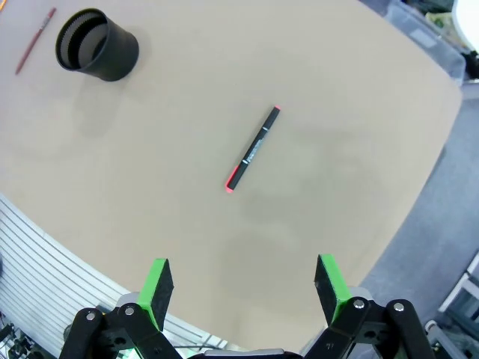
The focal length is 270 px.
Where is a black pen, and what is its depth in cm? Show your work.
Position in the image: (240, 168)
Edges: (227, 190), (278, 106)
Span in pixels = √((278 − 227)² + (190 − 106)²) = 98 px
Actual span ≈ 13.5 cm
Distance = focal length × actual span / span in pixels = 270 × 13.5 / 98 = 37.2 cm
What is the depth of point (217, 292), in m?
0.419
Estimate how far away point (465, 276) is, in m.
1.361
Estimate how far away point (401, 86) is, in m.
0.344
